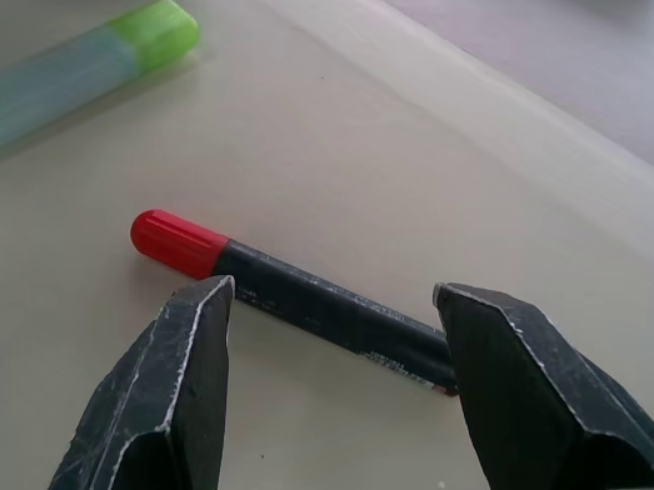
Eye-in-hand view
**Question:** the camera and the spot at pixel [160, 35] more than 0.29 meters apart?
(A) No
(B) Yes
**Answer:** (A) No

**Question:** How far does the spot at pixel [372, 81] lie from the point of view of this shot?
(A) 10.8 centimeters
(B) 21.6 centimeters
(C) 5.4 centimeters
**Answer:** (B) 21.6 centimeters

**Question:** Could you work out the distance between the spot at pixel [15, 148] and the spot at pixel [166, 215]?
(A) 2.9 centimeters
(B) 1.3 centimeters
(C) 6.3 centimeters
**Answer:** (C) 6.3 centimeters

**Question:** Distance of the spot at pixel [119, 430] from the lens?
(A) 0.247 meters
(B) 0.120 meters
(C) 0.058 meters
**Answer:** (C) 0.058 meters

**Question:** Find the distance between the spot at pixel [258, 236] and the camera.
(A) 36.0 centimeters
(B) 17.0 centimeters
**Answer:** (B) 17.0 centimeters

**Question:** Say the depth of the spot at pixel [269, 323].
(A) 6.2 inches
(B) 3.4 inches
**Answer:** (A) 6.2 inches

